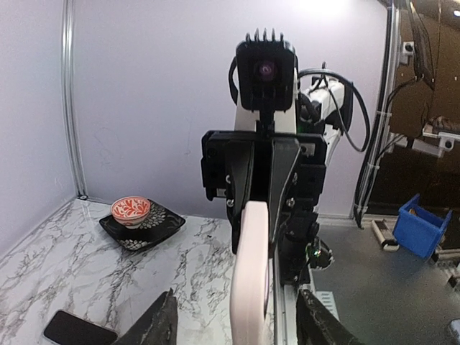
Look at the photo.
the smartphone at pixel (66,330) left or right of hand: left
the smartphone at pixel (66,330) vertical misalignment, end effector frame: down 293 millimetres
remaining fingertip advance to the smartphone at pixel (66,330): 100 millimetres
